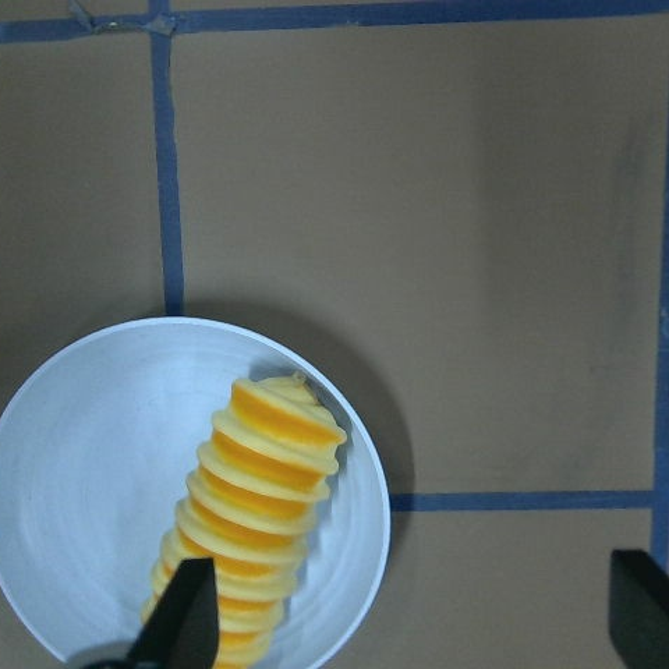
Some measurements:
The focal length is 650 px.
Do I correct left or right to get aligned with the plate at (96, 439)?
left
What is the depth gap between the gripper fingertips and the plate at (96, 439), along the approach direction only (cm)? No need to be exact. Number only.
17
